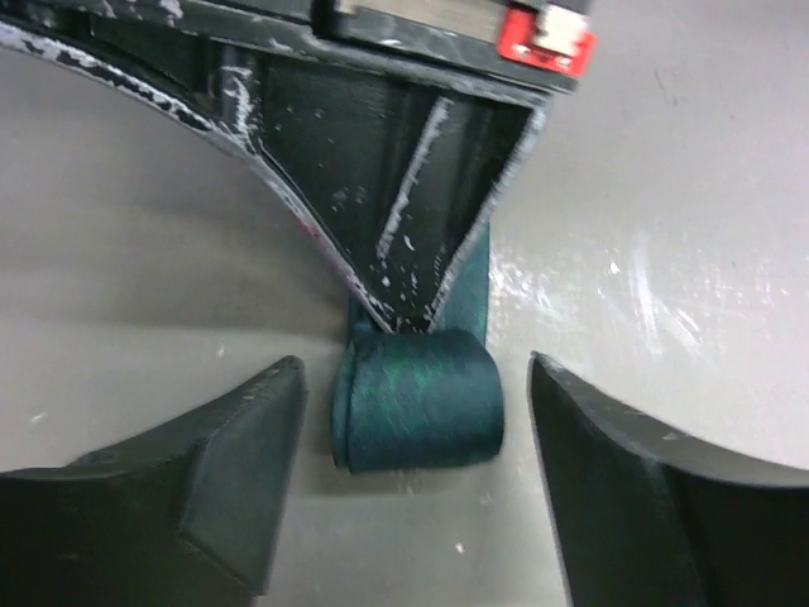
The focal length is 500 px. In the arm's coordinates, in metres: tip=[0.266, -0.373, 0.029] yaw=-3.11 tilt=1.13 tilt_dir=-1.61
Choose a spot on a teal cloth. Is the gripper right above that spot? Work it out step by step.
Teal cloth: pixel (417, 404)
Going straight down, the gripper lands at: (414, 367)
Offset right in the picture: about -0.001 m
Offset up in the picture: about -0.012 m
Picture right, in the arm's axes = (cos(yaw), sin(yaw)) = (cos(-3.11), sin(-3.11)) = (-1.000, -0.032)
Picture up, in the arm's axes = (-sin(yaw), cos(yaw)) = (0.032, -1.000)
Move = offset right * picture right + offset up * picture up = -0.001 * (-1.000, -0.032) + (-0.012) * (0.032, -1.000) = (0.001, 0.012) m
Goal = tip + move = (0.266, -0.373) + (0.001, 0.012) = (0.267, -0.361) m
Length of the move = sqrt(0.001^2 + 0.012^2) = 0.012 m
Lined up (within 0.02 m)? 0.012 < 0.02, so yes
